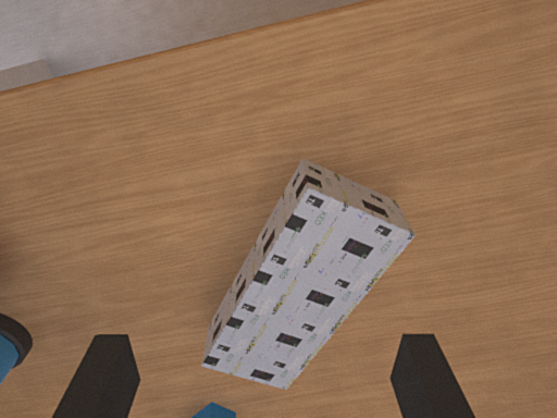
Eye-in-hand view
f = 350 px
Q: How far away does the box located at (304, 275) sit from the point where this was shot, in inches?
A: 12.5 inches
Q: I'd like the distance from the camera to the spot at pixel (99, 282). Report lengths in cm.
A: 39.3 centimetres
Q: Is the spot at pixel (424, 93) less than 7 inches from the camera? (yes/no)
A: no
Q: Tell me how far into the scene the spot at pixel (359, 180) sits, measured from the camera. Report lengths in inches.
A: 13.1 inches
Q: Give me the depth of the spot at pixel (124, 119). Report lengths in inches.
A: 11.8 inches
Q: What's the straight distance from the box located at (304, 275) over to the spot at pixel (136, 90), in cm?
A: 21.0 centimetres
